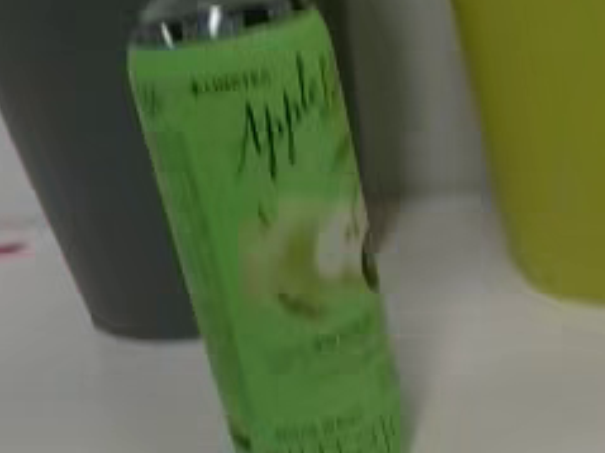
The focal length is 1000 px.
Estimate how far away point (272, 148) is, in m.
0.292
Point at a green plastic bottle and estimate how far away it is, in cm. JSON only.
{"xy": [239, 105], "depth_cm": 28.4}
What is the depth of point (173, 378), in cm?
45.7
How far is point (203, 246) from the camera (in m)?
0.306
